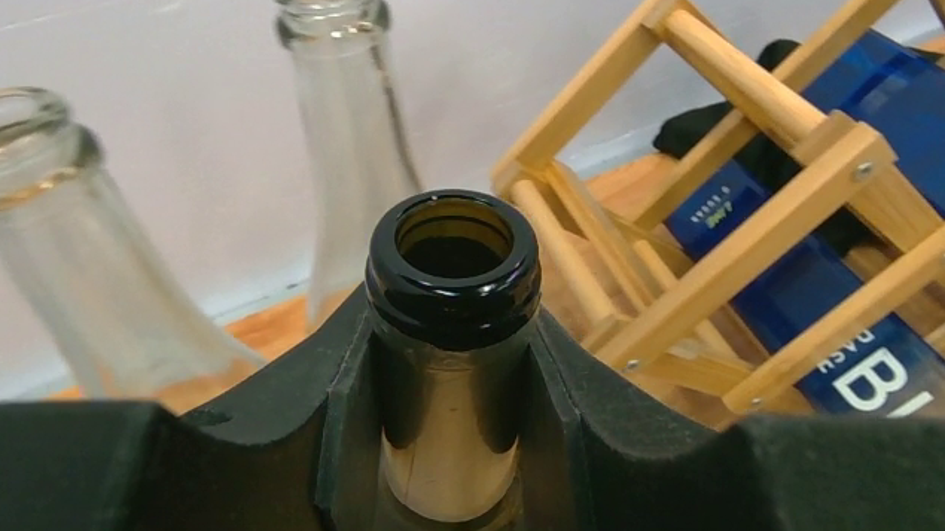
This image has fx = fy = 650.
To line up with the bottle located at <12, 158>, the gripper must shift left.
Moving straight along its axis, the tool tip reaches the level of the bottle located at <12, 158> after 1.1 cm.
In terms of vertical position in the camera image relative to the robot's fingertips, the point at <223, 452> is further down.
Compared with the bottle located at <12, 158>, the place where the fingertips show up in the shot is lower.
